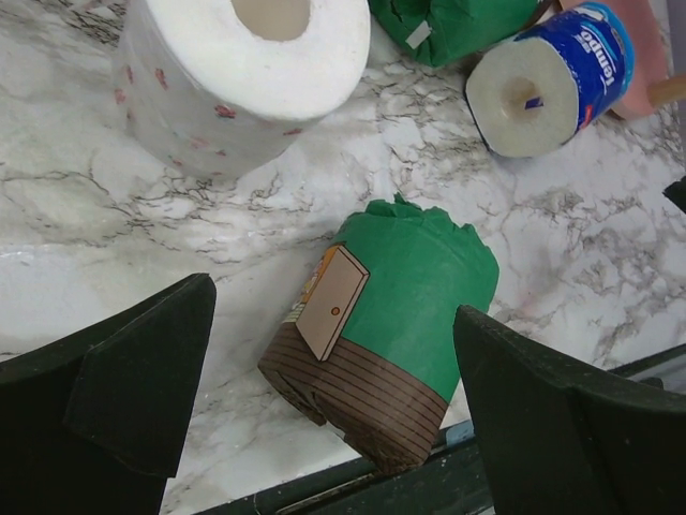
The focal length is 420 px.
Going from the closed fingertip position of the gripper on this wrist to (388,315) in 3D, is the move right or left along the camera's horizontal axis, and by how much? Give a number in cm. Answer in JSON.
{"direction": "right", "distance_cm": 2.9}

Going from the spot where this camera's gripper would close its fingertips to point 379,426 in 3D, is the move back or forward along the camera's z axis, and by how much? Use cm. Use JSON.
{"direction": "forward", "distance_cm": 6.2}

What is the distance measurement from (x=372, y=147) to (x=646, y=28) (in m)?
0.47

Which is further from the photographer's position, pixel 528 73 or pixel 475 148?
pixel 475 148

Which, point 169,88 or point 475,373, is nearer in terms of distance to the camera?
point 475,373

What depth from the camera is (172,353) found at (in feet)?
0.38

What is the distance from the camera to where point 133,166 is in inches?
10.06

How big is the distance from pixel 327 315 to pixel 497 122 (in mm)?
279

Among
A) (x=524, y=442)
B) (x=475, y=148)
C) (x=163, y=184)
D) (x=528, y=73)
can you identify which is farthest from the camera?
(x=475, y=148)

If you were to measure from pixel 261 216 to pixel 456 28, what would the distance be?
199 mm

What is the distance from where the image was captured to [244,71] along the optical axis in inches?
6.91

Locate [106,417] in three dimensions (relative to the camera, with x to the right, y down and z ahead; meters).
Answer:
(-0.048, 0.031, 0.083)

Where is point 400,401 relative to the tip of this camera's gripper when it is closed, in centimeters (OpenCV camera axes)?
(3.5, 5.3, 6.8)

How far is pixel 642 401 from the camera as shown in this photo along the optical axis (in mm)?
65

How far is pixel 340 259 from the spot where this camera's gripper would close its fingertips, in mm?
104

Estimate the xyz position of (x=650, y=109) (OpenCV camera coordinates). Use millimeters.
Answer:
(404, -203, 551)

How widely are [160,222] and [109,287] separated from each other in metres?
0.05

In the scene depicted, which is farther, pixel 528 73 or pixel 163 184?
pixel 528 73

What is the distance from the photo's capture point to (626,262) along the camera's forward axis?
21.44 inches

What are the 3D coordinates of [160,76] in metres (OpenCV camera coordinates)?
(-0.081, -0.081, 0.181)

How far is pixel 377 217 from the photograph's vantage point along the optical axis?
0.26 metres

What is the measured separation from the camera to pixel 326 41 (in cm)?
19.7

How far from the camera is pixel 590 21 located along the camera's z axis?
352mm

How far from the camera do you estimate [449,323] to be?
9.48 inches

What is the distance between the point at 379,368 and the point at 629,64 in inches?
14.54

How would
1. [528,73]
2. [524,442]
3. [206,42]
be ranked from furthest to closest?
1. [528,73]
2. [206,42]
3. [524,442]

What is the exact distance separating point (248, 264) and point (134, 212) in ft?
0.25
